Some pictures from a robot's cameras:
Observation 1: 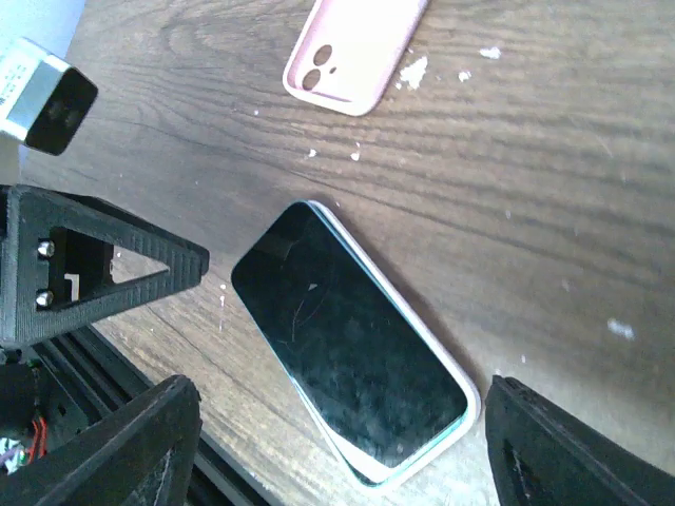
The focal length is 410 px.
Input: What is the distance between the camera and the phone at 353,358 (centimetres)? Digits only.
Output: 21.0
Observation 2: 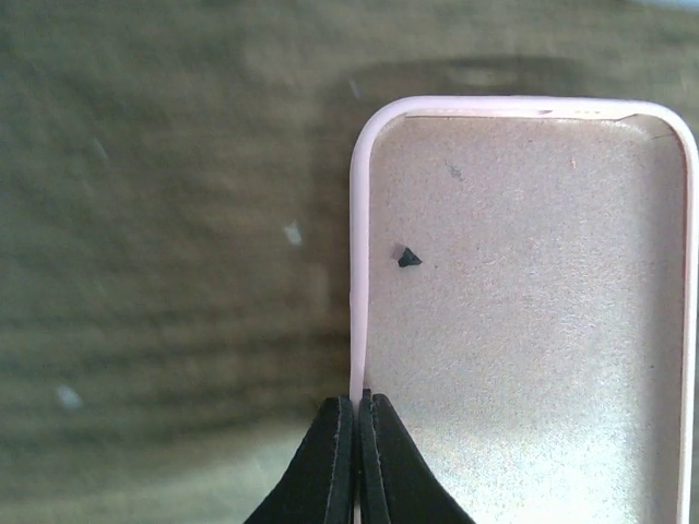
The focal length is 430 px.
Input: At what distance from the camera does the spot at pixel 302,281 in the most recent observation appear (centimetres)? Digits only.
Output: 10.0
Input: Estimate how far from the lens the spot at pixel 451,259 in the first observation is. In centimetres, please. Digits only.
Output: 20.4
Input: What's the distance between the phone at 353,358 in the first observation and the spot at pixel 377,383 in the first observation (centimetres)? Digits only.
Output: 1.7
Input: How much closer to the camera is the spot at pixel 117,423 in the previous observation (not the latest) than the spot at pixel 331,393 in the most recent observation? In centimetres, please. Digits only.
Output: 3.7
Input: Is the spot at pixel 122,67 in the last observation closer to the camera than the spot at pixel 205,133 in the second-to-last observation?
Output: yes
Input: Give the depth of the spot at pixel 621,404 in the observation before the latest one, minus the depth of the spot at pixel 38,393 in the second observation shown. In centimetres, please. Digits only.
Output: 6.8
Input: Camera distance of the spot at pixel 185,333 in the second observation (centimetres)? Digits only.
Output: 9.5
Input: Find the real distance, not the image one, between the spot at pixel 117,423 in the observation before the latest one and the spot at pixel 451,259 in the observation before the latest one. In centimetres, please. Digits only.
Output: 16.7
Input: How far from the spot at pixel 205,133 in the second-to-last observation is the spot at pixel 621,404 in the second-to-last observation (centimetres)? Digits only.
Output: 31.7
